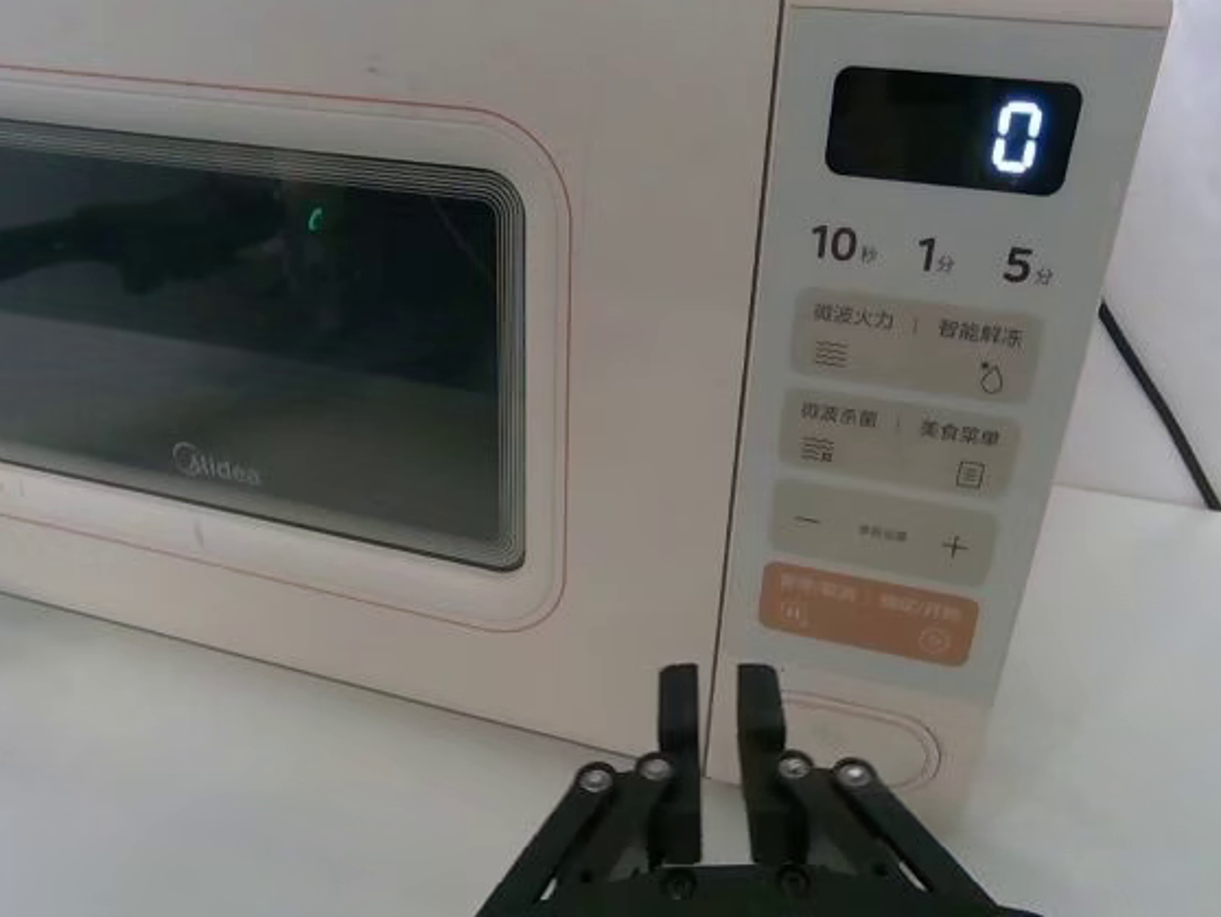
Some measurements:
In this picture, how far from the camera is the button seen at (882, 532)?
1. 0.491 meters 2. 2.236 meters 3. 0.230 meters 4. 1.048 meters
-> 3
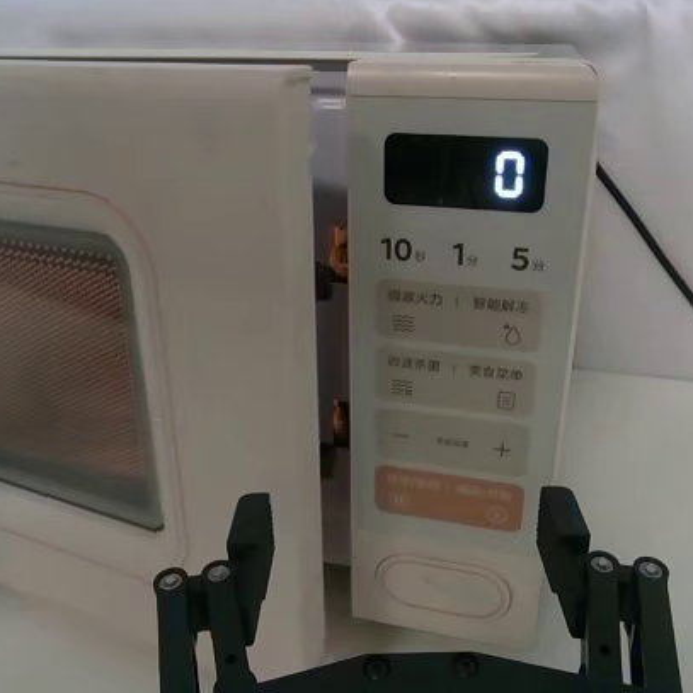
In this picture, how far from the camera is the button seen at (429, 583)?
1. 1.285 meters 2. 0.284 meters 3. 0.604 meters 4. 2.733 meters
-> 2
